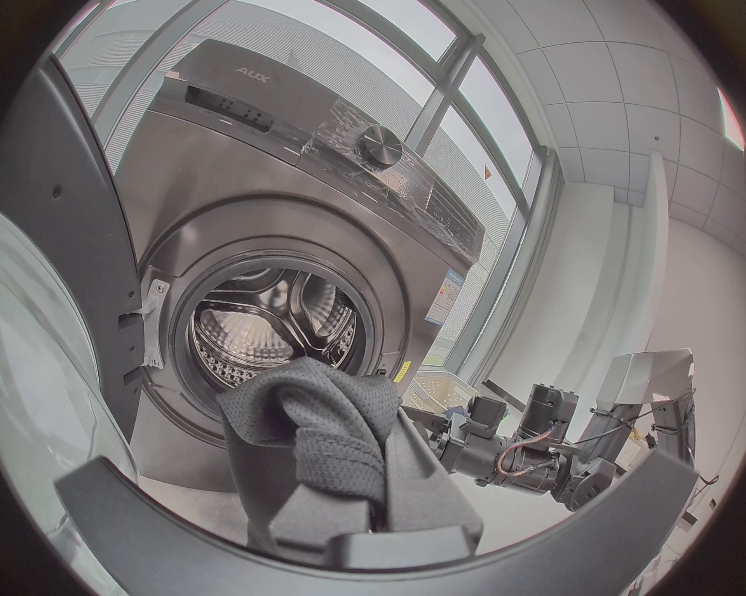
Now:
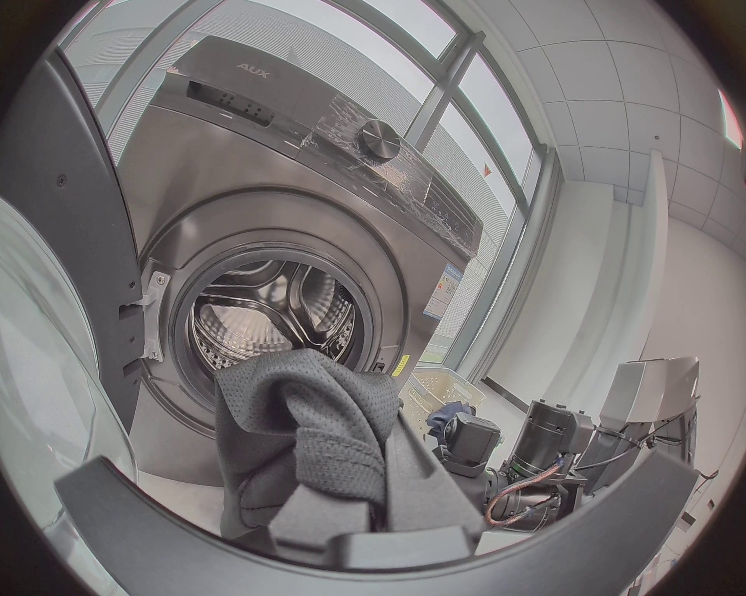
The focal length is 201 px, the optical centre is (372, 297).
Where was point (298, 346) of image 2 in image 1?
[298, 351]
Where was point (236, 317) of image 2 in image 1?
[237, 322]
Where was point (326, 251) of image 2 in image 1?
[327, 258]
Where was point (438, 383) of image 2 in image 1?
[439, 387]
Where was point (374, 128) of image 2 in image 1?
[376, 133]
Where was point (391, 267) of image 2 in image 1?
[393, 274]
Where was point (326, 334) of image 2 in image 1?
[327, 339]
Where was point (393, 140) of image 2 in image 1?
[394, 145]
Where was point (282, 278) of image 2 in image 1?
[283, 284]
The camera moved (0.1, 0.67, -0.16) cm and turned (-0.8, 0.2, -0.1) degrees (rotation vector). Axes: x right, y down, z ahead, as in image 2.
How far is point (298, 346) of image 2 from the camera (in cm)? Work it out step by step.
In image 1: (298, 351)
Lens distortion: small
With the camera's turn undone = (298, 351) rotated by (0.8, -0.2, 0.1) degrees = (297, 348)
Parallax in y = 348 - 346 = 2 px, too small to triangulate
Depth by eye ≈ 62.2 cm
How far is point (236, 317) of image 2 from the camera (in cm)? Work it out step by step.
In image 1: (237, 322)
Lens distortion: too large to triangulate
Depth by eye ≈ 49.7 cm
